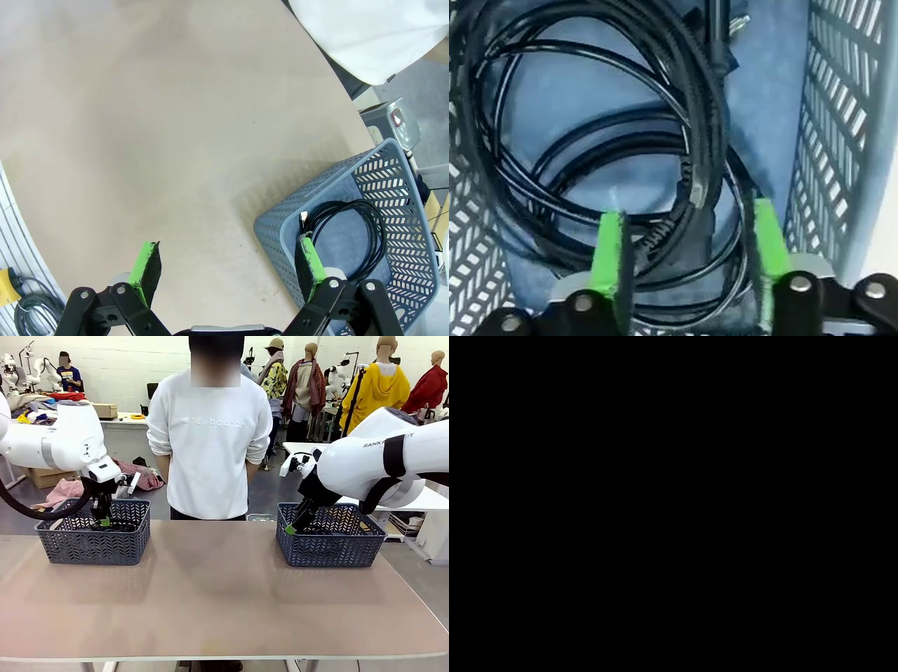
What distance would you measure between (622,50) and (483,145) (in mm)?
108

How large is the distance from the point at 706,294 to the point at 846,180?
0.186 metres

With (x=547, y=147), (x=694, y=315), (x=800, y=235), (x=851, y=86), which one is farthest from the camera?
(x=694, y=315)

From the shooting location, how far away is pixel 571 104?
0.282 meters

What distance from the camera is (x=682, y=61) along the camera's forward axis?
0.711 feet

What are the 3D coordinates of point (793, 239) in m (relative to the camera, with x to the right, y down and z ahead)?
(0.070, 0.042, 0.267)

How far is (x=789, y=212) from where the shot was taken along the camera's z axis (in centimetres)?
28.8

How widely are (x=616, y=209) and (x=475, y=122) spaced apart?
10.8cm

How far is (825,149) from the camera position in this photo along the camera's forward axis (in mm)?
207

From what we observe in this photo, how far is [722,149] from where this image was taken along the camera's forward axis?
23.3 centimetres

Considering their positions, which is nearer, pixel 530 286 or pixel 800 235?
pixel 800 235

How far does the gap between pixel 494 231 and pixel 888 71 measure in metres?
0.285

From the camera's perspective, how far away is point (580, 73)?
0.271 metres

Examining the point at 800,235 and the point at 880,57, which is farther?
the point at 800,235

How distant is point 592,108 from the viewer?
0.922ft

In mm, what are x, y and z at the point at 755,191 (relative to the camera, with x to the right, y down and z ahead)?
(50, 14, 283)

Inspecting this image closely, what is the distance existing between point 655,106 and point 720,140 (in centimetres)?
6.1

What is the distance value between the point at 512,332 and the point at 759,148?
0.208 m

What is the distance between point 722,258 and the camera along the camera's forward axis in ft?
0.986

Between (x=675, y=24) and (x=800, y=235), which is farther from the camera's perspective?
(x=800, y=235)

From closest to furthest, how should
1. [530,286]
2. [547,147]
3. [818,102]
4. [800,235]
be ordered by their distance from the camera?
[818,102], [800,235], [547,147], [530,286]

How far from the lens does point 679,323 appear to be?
1.060ft

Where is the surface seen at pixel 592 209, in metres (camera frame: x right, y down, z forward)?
(-0.054, 0.029, 0.317)
